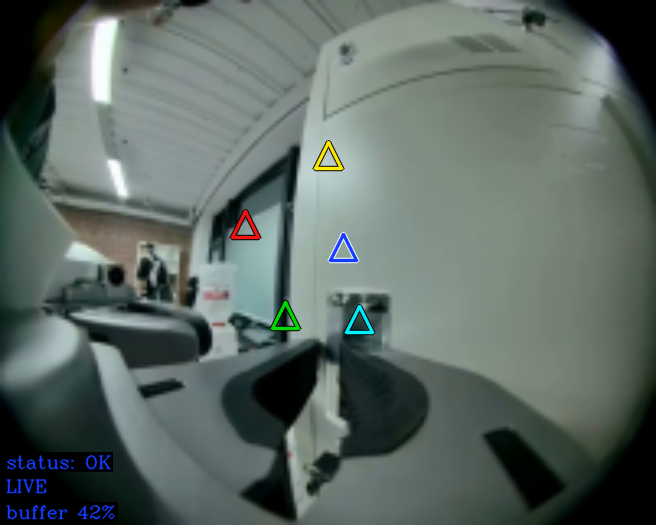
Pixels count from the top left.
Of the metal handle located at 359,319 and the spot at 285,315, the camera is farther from the spot at 285,315.
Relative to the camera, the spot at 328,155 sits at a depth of 119 millimetres.
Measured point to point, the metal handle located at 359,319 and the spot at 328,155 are 135 millimetres apart.
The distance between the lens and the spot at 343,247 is 101 millimetres.
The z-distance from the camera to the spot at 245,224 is 1916 millimetres.
